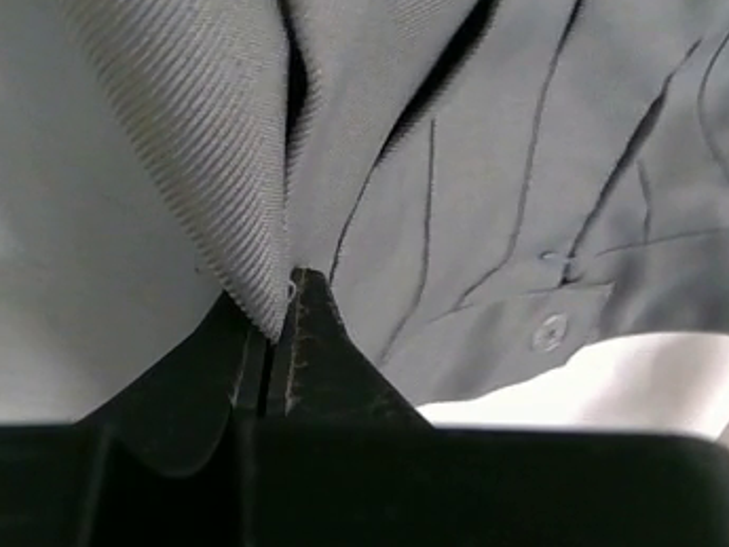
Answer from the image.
- How far is pixel (x=275, y=288) from me, looking through this camera?
- Pixel (x=275, y=288) sits 12.4cm from the camera.
- Is pixel (x=368, y=136) further away from the camera than pixel (x=307, y=381)?
- yes
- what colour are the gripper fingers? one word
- Black
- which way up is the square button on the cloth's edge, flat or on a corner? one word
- Round
- The small button near (x=550, y=332) is how far from the camera?
- The camera is separated from the small button near (x=550, y=332) by 30.9cm.
- Say the depth of pixel (x=404, y=43).
- The distance from the camera to pixel (x=404, y=43) is 15.5cm.
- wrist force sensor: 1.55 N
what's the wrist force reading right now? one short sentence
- The wrist force sensor reads 1.55 N.
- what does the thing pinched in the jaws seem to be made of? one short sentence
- It looks like woven fabric with a ribbed texture.
